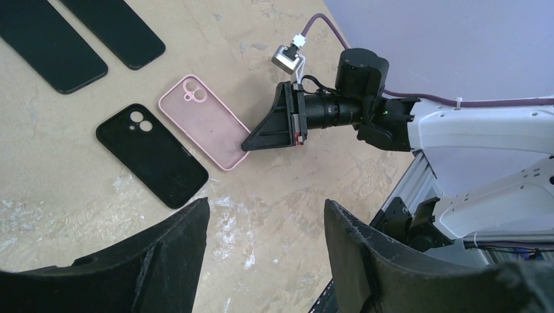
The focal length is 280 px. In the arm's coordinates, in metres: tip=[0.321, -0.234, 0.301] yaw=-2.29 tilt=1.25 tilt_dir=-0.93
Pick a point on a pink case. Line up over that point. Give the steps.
Pink case: pixel (202, 124)
Going straight down, the gripper lands at: (160, 237)
Error right in the image ≈ 0.037 m
Error up in the image ≈ 0.178 m
Image right, in the arm's axes = (cos(yaw), sin(yaw)) = (cos(-2.29), sin(-2.29)) = (-0.659, -0.752)
Image up, in the arm's axes = (-sin(yaw), cos(yaw)) = (0.752, -0.659)
Move = error right × image right + error up × image up = 0.037 × (-0.659, -0.752) + 0.178 × (0.752, -0.659) = (0.109, -0.145) m
Goal = tip + move = (0.321, -0.234) + (0.109, -0.145) = (0.430, -0.379) m
Distance to move = √(0.109² + (-0.145)²) = 0.181 m
Lined up already (within 0.02 m)? 0.181 ≥ 0.02, so no
